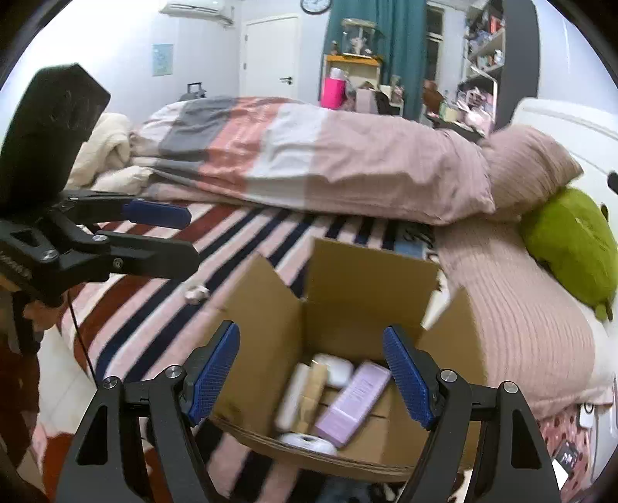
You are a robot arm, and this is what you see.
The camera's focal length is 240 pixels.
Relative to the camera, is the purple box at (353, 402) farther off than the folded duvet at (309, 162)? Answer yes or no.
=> No.
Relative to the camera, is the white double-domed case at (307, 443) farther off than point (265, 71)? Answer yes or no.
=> No.
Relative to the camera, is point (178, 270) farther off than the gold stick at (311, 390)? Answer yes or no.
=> No.
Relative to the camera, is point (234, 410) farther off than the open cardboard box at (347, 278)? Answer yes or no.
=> No.
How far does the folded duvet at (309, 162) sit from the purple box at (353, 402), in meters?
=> Close to 0.496 meters.
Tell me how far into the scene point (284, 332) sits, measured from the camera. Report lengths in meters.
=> It's roughly 0.225 meters from the lens.
